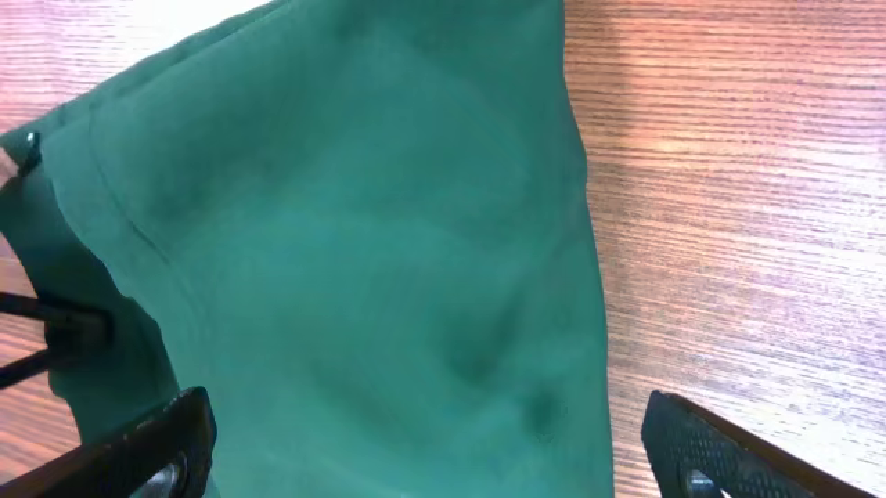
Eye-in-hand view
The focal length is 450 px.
### Looking down from my wrist, is the green cloth at [314, 177] off to my left? Yes or no?
Yes.

### What's the vertical misalignment between the gripper heading and the green cloth at [314, 177], seen in the wrist cam? I need it in cm.
up 1.8

### How far ahead of the fingertips is the green cloth at [314, 177], measured along the gripper's pointing direction? I need it in cm. Number only.
11.8

